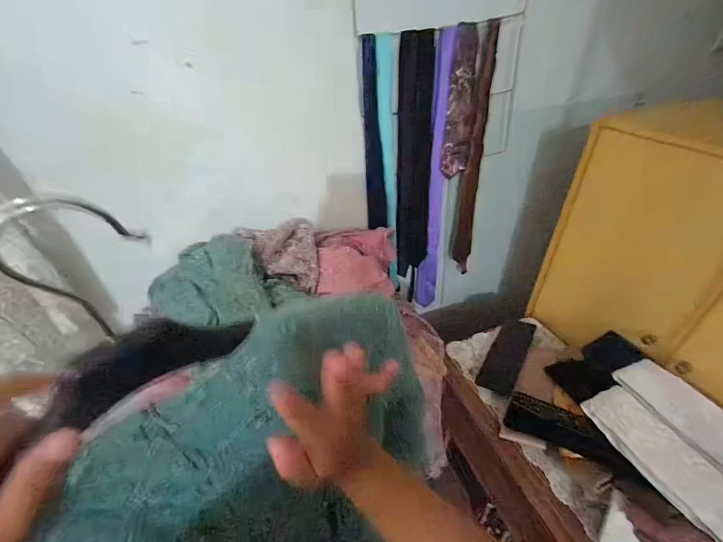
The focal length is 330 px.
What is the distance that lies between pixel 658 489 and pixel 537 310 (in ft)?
2.01

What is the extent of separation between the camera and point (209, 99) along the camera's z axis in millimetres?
884

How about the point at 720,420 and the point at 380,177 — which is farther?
the point at 380,177

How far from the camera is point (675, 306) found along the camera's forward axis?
77.2cm

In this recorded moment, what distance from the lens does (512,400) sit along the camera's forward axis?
79.0 centimetres

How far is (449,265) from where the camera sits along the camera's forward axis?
117.3cm

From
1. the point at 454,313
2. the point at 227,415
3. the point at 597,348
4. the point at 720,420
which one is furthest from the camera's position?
the point at 454,313

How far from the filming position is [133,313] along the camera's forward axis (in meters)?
0.86

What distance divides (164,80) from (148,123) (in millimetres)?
113

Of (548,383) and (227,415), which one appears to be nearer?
(227,415)

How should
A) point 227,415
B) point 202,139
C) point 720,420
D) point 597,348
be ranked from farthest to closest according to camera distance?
1. point 202,139
2. point 597,348
3. point 720,420
4. point 227,415

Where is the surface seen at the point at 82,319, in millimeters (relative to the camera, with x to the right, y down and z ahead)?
(-615, 107, 729)

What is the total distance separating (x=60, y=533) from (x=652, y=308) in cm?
110.1

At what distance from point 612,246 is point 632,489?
572 millimetres

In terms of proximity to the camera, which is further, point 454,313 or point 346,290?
point 454,313

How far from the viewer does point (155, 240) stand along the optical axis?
86.3 cm

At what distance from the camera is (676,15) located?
78.1cm

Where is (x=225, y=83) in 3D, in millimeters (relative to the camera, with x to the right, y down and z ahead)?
(-369, -506, 897)

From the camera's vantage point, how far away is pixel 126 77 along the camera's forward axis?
29.65 inches

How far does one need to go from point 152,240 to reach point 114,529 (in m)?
0.78

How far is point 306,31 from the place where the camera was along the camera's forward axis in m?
0.94

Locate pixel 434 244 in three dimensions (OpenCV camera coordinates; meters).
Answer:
(0.241, -0.088, 1.092)

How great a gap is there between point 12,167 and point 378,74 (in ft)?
2.46
